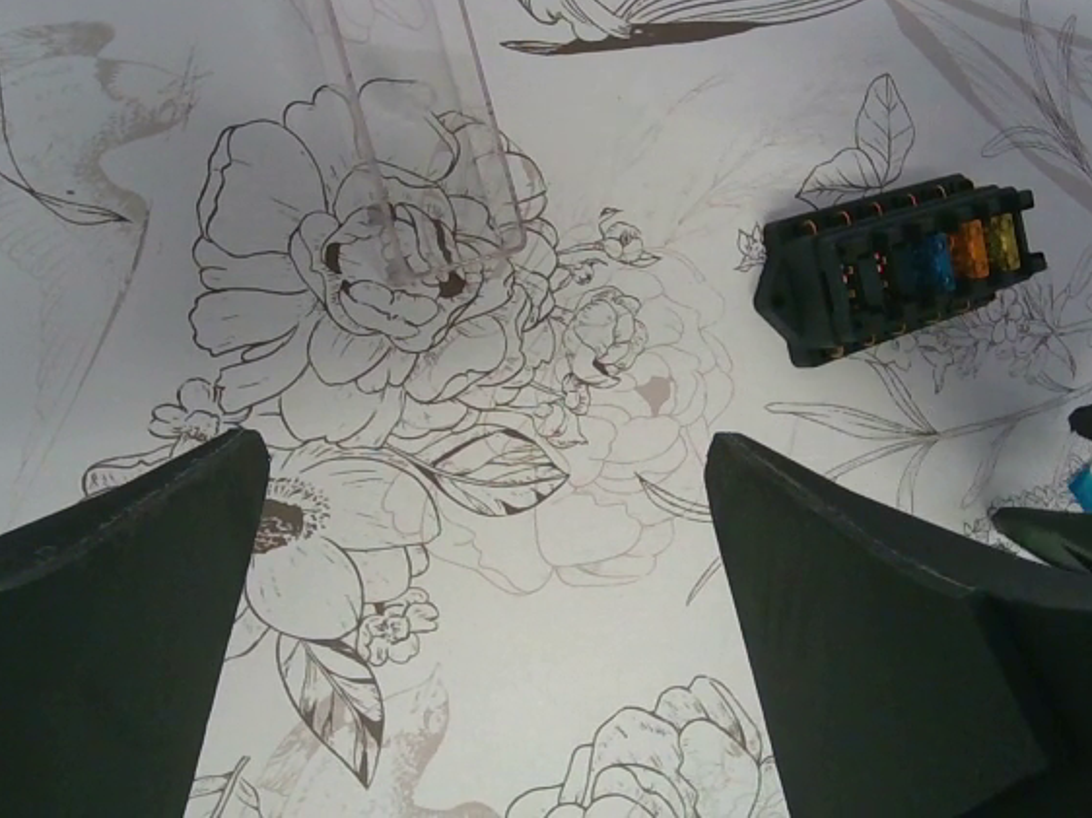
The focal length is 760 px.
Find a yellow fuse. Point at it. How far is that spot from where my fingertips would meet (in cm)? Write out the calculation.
Where the fingertips would meet: pixel (460, 446), depth ≈ 15.0 cm
Yellow fuse: pixel (1003, 239), depth ≈ 25.7 cm
Forward = object depth - fingertip depth = 25.7 - 15.0 = 10.7 cm
Right of the fingertips ≈ 18.0 cm
Down from the fingertips ≈ -5.7 cm
Total distance = sqrt(forward^2 + right^2 + down^2) = sqrt(10.7^2 + 18.0^2 + (-5.7)^2) = 21.7 cm
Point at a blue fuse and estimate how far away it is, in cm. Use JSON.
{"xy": [1085, 486], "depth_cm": 32.1}
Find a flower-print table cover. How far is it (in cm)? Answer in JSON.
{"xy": [488, 624], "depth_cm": 23.0}
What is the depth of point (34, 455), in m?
0.189
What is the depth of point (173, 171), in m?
0.200
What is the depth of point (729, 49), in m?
0.261
